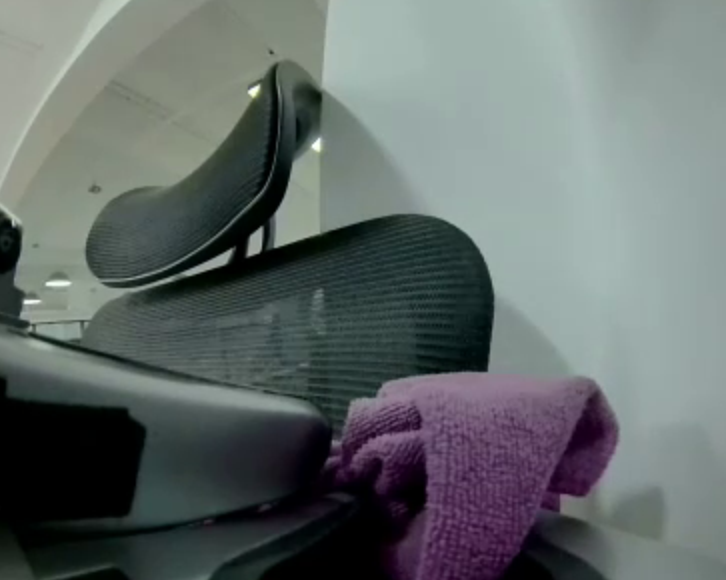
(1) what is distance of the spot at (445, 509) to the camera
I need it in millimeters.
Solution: The estimated depth of the spot at (445, 509) from the camera is 53 millimetres.
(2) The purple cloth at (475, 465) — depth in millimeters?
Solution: The camera sees the purple cloth at (475, 465) at a depth of 57 millimetres.
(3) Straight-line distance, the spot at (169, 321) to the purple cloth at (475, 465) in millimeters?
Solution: The real-world distance between the spot at (169, 321) and the purple cloth at (475, 465) is approximately 354 millimetres.
